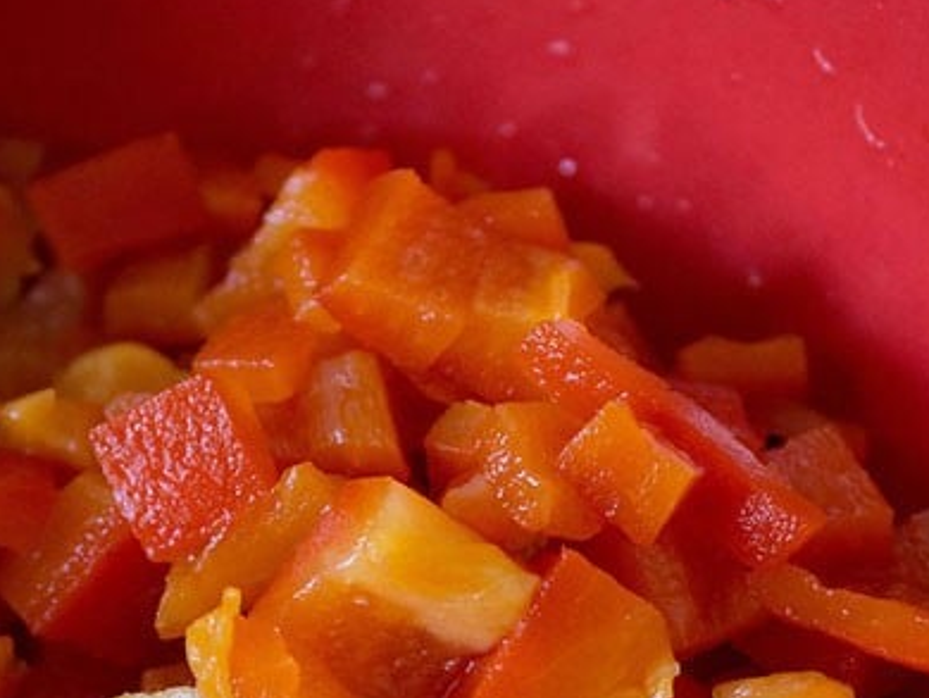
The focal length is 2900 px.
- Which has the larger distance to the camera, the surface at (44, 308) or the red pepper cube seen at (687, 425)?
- The surface at (44, 308).
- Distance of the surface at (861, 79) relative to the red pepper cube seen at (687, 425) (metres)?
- 0.041 meters.
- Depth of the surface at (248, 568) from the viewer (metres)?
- 0.242 meters.
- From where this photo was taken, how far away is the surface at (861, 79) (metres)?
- 0.260 meters.
